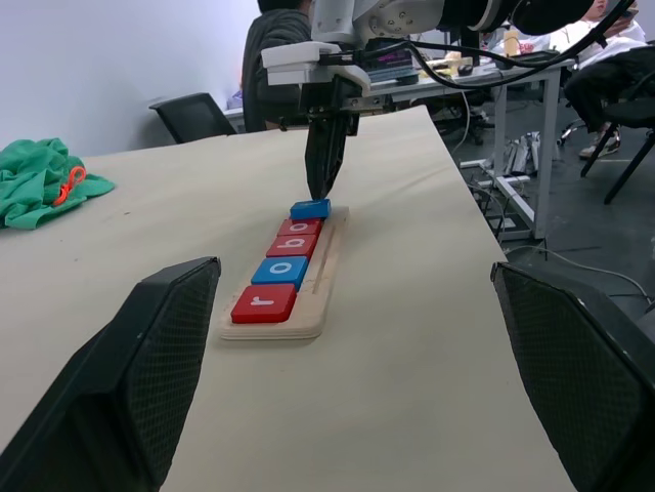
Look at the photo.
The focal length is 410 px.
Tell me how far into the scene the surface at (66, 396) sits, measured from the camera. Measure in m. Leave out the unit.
0.055
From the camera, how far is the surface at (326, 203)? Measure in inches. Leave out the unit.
12.9
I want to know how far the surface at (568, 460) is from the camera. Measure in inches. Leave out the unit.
2.8
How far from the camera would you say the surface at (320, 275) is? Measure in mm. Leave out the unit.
243
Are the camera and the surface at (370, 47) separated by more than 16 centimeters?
yes
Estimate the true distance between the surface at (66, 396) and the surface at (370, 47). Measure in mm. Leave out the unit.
347
